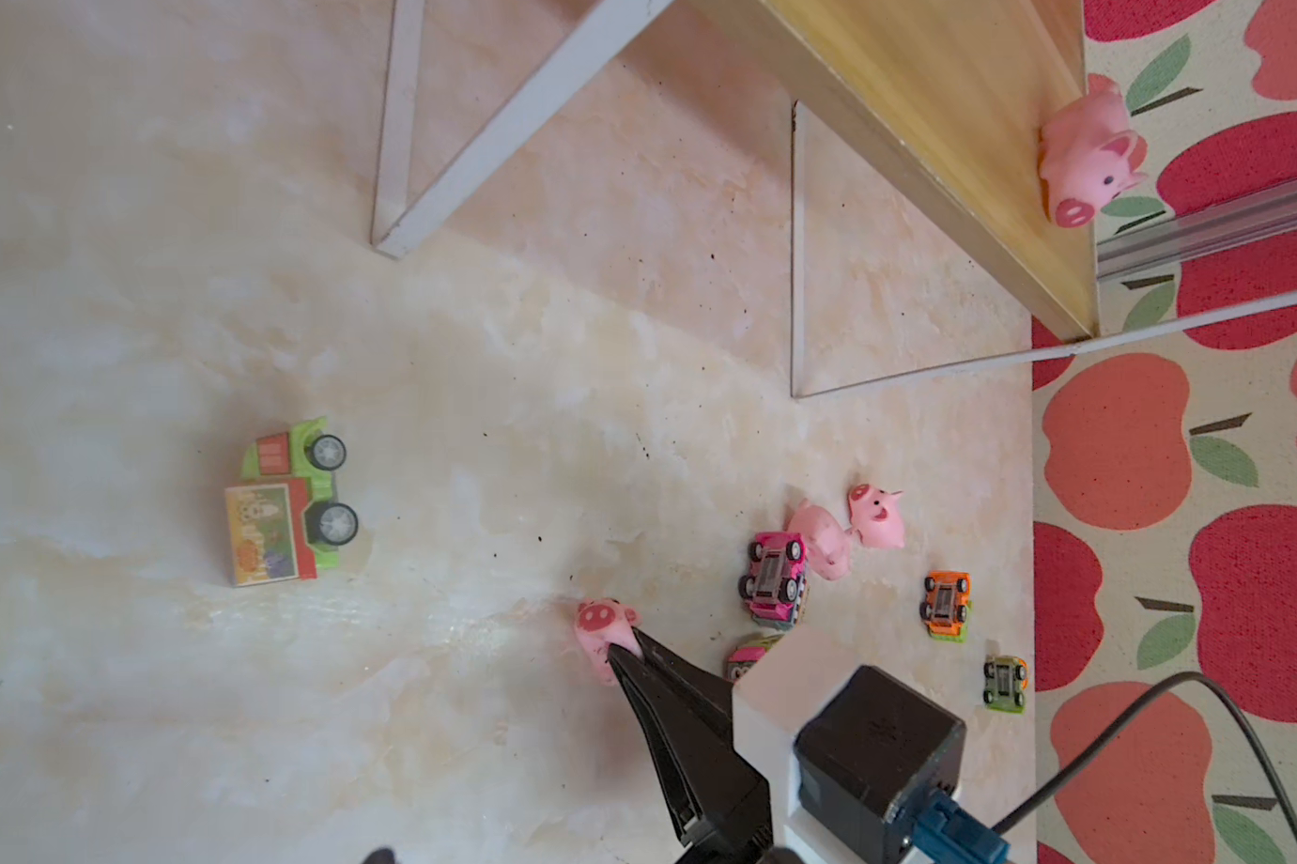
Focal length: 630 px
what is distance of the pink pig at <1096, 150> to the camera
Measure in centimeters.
Roughly 24.5 cm.
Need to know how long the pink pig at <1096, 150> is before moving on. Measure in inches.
Roughly 1.6 in at its longest.
